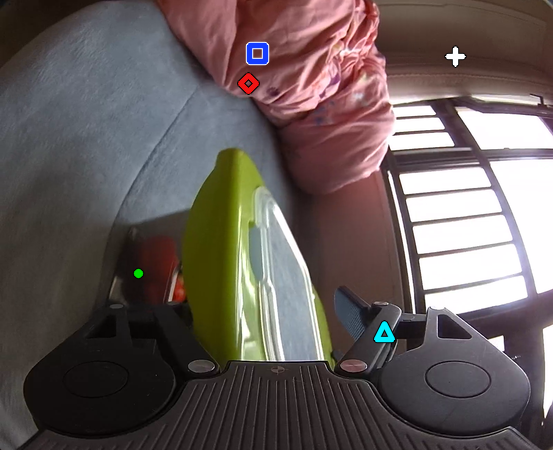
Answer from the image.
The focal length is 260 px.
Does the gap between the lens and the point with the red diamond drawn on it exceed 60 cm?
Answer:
No.
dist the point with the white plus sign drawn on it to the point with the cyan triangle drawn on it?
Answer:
155 cm.
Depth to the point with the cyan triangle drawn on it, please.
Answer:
8 cm.
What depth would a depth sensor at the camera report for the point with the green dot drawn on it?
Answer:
25 cm.
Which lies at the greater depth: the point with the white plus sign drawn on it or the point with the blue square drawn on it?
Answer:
The point with the white plus sign drawn on it.
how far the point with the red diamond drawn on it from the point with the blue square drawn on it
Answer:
6 cm.
